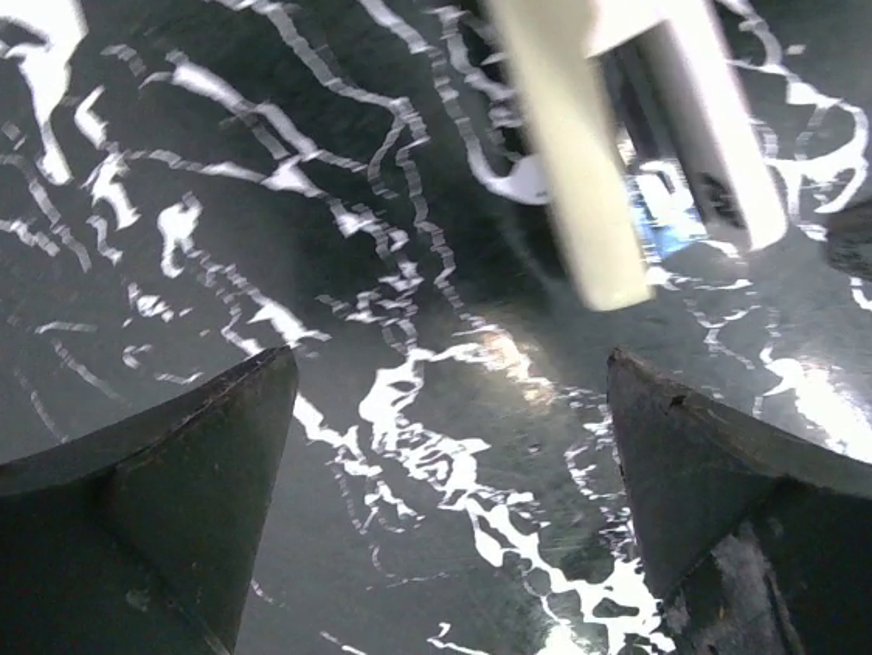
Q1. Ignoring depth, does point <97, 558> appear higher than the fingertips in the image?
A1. No.

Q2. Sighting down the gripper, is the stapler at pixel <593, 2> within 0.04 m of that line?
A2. no

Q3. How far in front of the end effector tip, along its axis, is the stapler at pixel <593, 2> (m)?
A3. In the pointing direction, the distance still to close between the jaws and the stapler at pixel <593, 2> is 0.045 m.

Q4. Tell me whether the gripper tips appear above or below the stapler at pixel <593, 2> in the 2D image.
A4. The gripper tips appear below the stapler at pixel <593, 2> in the 2D image.

